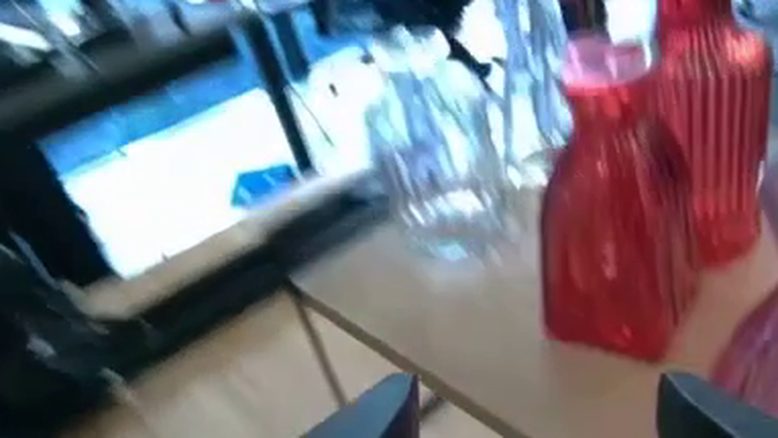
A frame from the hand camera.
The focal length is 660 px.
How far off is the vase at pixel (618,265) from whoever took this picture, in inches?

Roughly 9.2 inches from the viewpoint.

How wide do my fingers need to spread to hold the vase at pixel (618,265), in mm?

Roughly 48 millimeters.

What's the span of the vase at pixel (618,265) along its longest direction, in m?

I'd put the vase at pixel (618,265) at 0.110 meters.

